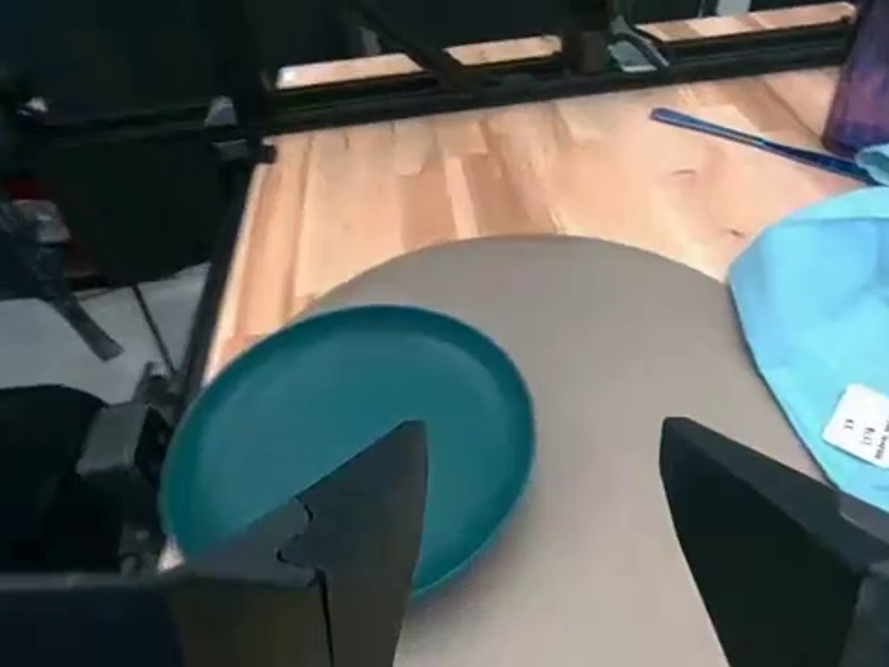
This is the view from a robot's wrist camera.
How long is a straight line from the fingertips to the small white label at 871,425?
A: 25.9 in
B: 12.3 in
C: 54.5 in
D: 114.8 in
B

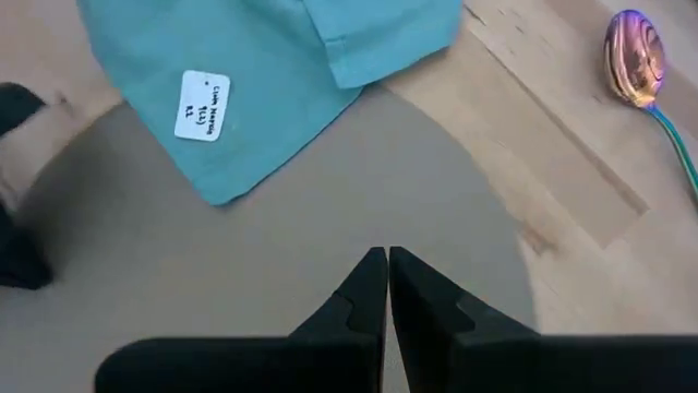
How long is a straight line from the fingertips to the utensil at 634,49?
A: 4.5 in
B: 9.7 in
B

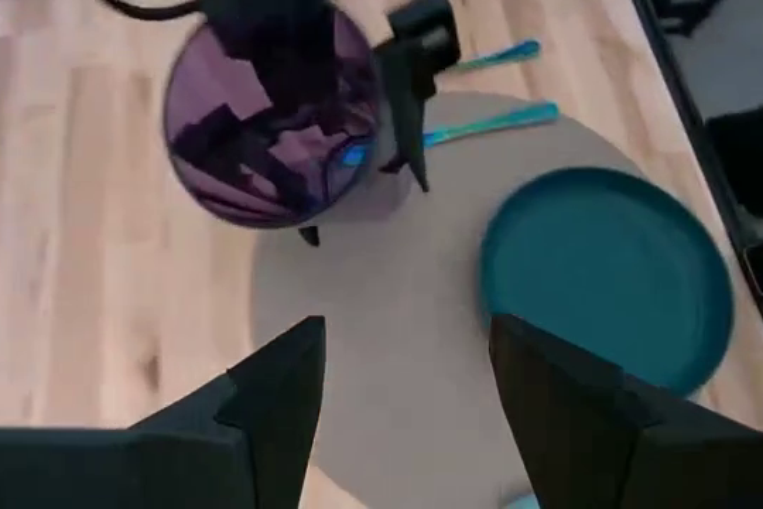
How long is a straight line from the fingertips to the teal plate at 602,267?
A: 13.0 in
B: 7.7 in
A

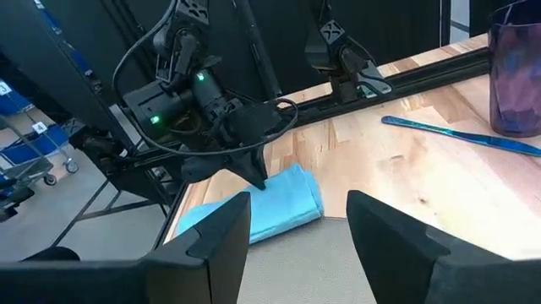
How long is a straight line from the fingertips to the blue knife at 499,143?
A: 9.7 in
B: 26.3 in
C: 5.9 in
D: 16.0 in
D

